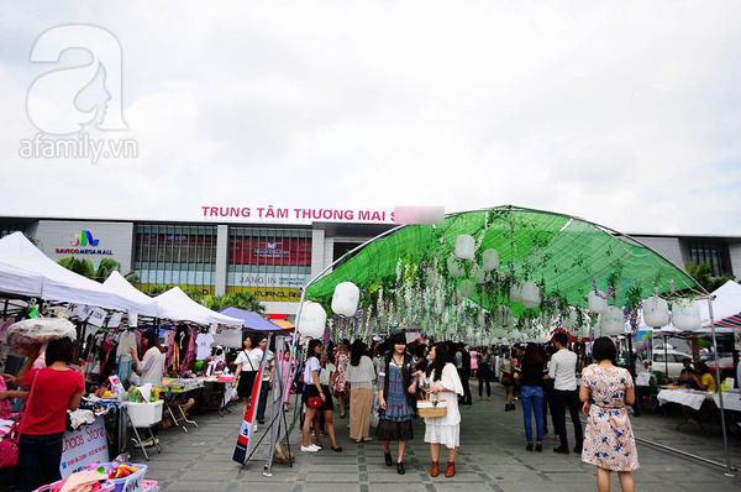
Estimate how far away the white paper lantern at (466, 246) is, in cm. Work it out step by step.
Opposite edges: (465, 233), (465, 259)
Physical span ≈ 35.3 cm
Span in the image = 259 - 233 = 26 px
Focal length ≈ 480 px
Distance from the camera = focal length · physical span / span in the image = 480 · 35.3 / 26 = 651.7 cm
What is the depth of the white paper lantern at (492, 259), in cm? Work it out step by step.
Opposite edges: (490, 248), (490, 271)
Physical span ≈ 34.5 cm
Span in the image = 271 - 248 = 23 px
Distance from the camera = focal length · physical span / span in the image = 480 · 34.5 / 23 = 720.0 cm
